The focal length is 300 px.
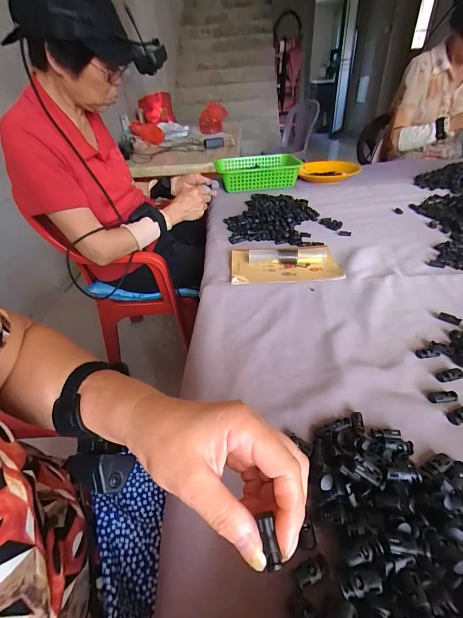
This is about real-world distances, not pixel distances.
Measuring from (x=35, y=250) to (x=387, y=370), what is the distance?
1.395m

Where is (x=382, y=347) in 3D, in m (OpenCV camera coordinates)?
(0.202, 0.052, 0.396)

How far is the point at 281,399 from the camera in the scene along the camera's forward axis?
0.345 metres

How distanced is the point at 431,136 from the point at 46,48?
1166mm

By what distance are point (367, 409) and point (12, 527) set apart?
1.043 feet

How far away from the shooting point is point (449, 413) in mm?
314

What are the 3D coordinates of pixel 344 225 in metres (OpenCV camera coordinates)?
(0.292, -0.217, 0.766)

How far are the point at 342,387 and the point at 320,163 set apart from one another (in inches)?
42.39

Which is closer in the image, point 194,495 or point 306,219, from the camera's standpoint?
point 194,495

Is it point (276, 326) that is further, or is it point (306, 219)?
point (306, 219)

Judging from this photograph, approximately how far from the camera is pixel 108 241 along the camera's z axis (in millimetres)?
689

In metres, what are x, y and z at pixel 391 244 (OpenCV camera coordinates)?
(0.356, -0.144, 0.659)

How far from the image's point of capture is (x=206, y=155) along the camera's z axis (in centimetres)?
193.5

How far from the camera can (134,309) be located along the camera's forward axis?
0.890 meters

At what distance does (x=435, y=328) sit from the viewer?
0.424m

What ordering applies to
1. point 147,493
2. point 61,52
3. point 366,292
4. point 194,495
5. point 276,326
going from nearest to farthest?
point 194,495 < point 147,493 < point 276,326 < point 366,292 < point 61,52

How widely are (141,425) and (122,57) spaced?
2.417ft

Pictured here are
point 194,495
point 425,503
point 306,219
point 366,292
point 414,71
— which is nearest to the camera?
point 194,495

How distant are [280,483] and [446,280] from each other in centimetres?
51.5

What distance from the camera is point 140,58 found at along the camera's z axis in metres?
0.600

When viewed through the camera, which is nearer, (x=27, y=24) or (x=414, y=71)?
(x=27, y=24)

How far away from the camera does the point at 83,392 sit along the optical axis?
0.248 meters

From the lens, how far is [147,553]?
1.053ft
